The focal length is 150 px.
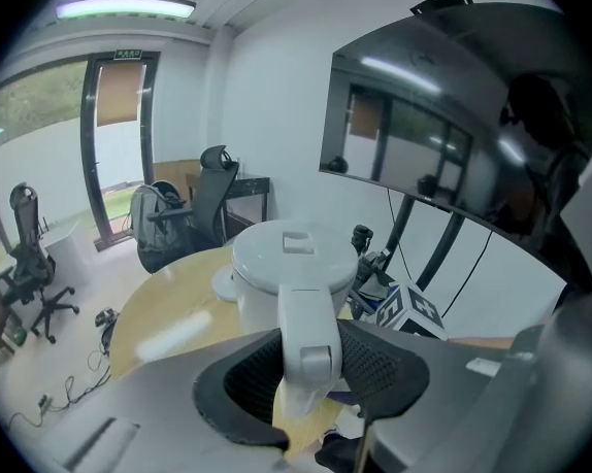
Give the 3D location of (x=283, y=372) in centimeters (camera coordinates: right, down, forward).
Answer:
(-0.9, 8.8, 8.1)

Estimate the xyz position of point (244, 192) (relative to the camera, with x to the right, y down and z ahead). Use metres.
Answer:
(-0.423, -0.369, 1.241)

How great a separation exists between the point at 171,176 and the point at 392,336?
8.082ft

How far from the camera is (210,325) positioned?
28.7 cm

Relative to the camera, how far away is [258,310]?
0.396 feet

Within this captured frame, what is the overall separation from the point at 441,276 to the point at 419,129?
90.1 centimetres

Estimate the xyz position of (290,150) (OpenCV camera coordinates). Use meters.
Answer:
(-0.050, -0.699, 1.185)

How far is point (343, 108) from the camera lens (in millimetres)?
600

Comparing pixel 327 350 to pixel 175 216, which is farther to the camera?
pixel 175 216

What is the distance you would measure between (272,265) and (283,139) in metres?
1.357

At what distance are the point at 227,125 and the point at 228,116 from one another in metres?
0.098

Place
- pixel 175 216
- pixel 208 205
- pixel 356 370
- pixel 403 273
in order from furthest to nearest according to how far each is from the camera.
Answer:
pixel 208 205 > pixel 403 273 > pixel 175 216 > pixel 356 370

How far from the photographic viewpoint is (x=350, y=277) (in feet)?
0.384

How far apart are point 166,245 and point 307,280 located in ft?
3.273

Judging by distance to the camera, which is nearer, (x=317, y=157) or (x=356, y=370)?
(x=356, y=370)

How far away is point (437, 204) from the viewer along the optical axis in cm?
34.7

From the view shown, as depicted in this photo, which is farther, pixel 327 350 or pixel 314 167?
pixel 314 167

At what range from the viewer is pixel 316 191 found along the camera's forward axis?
1161 millimetres

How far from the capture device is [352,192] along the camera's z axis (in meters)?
0.991

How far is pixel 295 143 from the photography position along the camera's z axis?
1.134 meters

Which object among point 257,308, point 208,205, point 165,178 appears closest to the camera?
point 257,308

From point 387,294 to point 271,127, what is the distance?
4.861 feet

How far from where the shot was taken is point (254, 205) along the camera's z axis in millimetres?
1599
